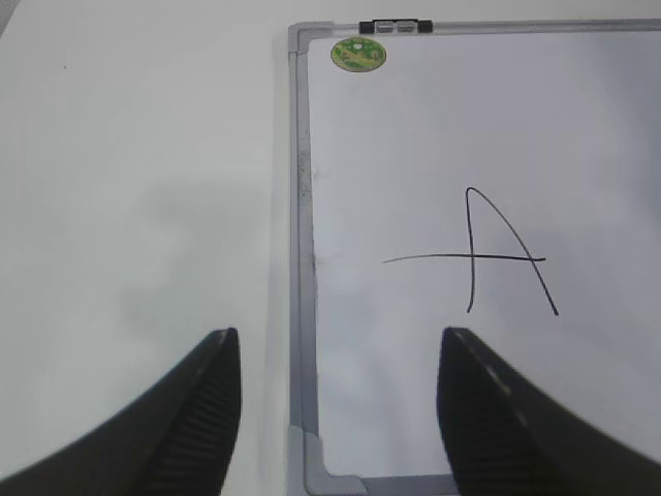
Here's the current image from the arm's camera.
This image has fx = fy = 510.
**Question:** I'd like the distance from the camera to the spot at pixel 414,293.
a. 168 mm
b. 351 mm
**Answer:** b.

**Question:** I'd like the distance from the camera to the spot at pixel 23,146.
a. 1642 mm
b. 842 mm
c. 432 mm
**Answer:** c.

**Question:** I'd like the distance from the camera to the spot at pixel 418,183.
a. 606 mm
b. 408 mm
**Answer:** b.

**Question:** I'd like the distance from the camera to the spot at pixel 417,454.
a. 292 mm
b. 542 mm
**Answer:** a.

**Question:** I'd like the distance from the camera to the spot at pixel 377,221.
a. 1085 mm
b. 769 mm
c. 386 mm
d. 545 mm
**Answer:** c.

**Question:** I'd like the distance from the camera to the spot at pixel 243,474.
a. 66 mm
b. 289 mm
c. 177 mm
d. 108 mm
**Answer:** b.

